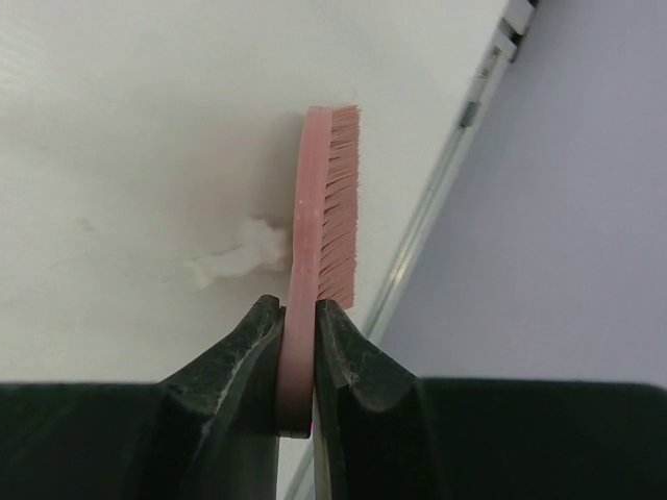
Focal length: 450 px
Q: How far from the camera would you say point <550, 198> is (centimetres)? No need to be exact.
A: Around 29 cm.
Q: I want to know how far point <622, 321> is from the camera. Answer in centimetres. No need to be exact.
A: Around 24 cm.
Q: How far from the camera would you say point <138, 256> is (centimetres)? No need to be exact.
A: Around 21 cm.
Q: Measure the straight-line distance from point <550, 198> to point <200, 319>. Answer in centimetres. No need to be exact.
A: Around 23 cm.
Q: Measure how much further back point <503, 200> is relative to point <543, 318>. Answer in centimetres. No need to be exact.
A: Around 4 cm.
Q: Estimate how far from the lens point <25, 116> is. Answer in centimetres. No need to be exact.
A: Around 18 cm.
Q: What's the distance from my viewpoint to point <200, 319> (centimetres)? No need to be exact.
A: Around 24 cm.
